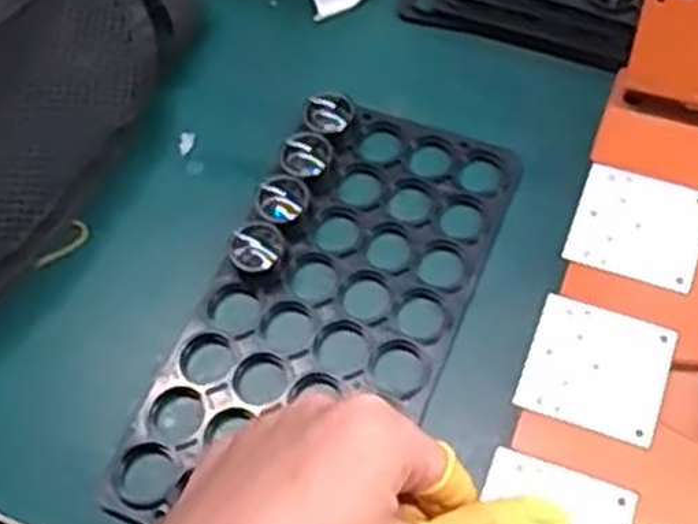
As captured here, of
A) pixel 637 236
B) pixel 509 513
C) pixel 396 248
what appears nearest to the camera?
pixel 509 513

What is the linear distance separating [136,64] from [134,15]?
0.087ft

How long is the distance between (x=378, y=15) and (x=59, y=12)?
14.8 cm

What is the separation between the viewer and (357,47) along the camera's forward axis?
0.49m

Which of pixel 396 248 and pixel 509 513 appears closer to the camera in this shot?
pixel 509 513

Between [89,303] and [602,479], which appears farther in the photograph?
[89,303]

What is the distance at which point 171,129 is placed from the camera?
1.514ft

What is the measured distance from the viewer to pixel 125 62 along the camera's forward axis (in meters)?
0.47

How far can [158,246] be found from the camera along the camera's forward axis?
1.468ft

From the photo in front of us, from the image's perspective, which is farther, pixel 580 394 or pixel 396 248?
pixel 396 248

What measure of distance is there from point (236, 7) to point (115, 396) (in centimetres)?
19.2

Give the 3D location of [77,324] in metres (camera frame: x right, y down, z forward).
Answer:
(-0.109, 0.024, 0.429)

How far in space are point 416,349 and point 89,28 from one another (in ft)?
0.69

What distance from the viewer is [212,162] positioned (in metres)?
0.46

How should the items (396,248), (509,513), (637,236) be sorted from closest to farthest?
(509,513)
(637,236)
(396,248)

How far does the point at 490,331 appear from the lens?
0.41 metres

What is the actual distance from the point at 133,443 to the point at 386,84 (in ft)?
0.65

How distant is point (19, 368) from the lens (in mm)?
416

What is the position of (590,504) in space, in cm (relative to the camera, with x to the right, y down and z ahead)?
(7.9, 7.8, 34.0)

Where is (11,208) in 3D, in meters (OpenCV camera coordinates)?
(-0.138, -0.023, 0.433)

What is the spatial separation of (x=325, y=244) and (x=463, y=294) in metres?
0.06

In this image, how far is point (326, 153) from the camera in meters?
0.44

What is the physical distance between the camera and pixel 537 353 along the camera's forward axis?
36.5 centimetres
